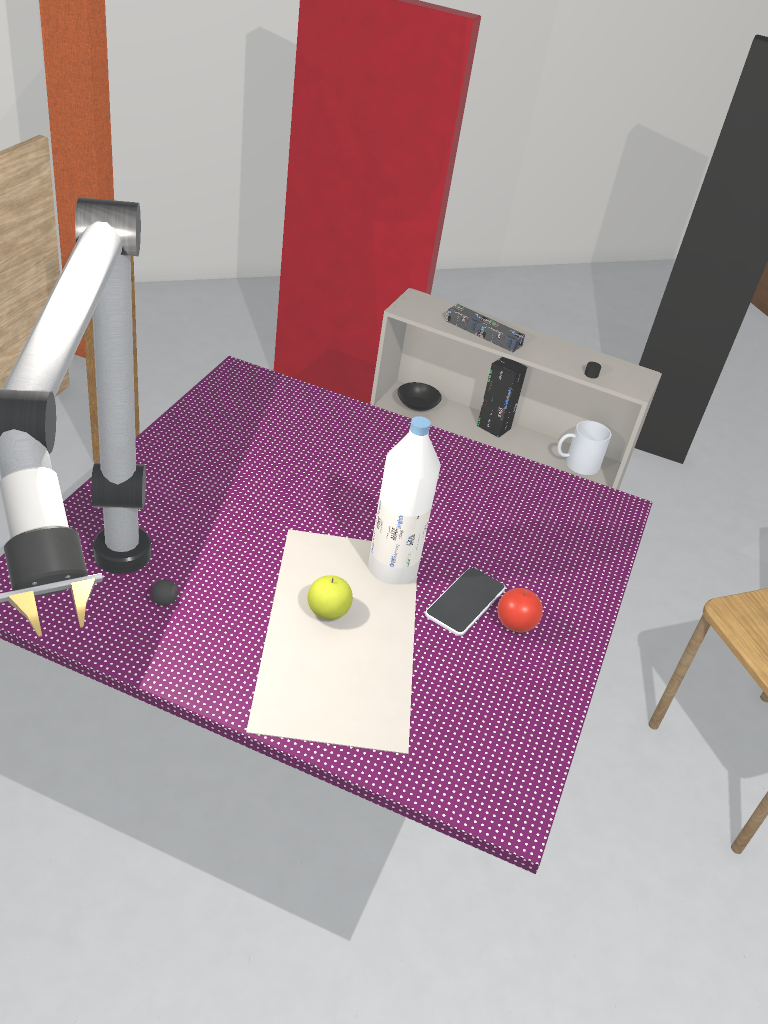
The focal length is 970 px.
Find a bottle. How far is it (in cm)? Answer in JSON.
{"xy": [404, 506], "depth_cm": 155.0}
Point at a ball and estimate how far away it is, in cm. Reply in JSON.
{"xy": [164, 592], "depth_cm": 152.8}
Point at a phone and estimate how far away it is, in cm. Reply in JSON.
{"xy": [465, 601], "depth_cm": 164.5}
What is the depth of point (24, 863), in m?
2.086
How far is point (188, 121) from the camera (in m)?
3.734
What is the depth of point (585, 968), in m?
2.075
